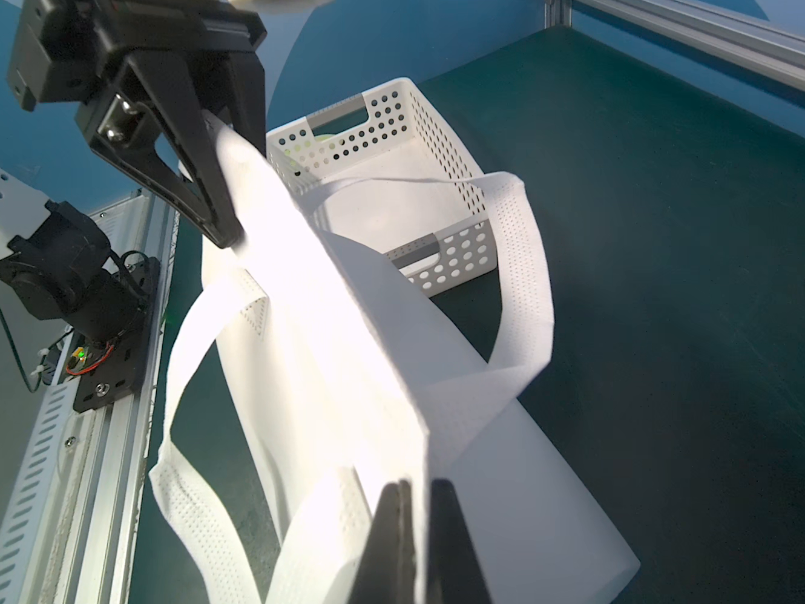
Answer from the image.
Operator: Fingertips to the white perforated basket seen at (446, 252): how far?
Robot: 28.0 cm
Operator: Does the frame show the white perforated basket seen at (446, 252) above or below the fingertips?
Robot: above
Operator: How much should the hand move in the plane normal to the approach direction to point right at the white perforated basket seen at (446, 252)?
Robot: 3.5 cm to the right and 5.3 cm down
